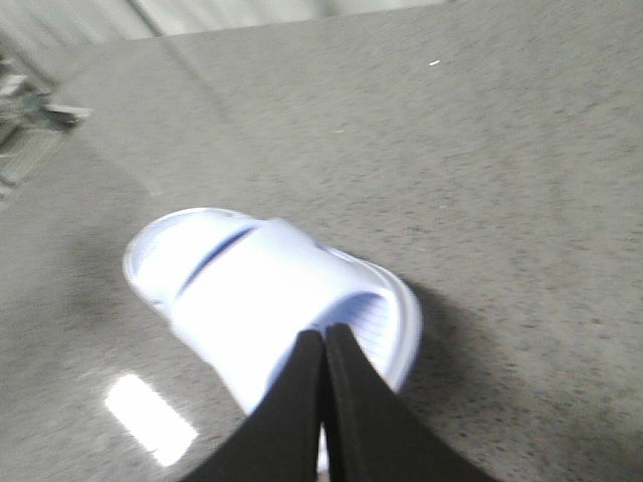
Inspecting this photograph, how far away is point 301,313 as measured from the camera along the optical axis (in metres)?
0.229

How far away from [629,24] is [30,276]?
0.640 meters

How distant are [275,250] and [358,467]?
0.203m

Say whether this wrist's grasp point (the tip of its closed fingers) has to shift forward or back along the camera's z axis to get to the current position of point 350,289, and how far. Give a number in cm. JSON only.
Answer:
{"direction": "forward", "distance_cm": 11.6}

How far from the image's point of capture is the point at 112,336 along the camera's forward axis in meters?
0.438

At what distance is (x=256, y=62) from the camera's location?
0.627m

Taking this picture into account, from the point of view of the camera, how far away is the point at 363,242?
0.360 meters

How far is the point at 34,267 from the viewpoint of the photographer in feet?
1.936

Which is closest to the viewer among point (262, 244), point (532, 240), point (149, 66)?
point (262, 244)

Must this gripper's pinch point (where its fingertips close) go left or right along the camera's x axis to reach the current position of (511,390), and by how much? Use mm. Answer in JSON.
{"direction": "right", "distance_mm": 94}

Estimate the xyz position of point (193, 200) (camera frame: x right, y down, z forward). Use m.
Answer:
(-0.136, -0.031, 0.507)

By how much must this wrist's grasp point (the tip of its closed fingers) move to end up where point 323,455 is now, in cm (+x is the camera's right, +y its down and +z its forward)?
(-0.2, 5.1, 6.6)

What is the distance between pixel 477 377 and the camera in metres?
0.264

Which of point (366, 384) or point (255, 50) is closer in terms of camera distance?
point (366, 384)

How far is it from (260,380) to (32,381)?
347mm

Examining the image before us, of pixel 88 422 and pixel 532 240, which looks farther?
pixel 88 422

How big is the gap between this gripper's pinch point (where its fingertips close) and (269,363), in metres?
0.109

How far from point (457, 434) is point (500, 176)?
17.2cm

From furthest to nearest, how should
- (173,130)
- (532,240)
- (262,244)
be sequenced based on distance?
(173,130)
(532,240)
(262,244)

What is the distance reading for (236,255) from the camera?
266mm

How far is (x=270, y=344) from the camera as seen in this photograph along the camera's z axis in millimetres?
224

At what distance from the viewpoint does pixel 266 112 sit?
1.773 feet

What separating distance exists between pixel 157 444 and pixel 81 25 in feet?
3.303

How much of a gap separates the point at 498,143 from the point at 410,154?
0.223 ft

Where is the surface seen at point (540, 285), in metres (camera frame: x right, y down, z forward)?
(0.120, 0.031, 0.277)

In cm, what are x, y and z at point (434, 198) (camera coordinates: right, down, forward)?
(7.8, -2.3, 35.2)
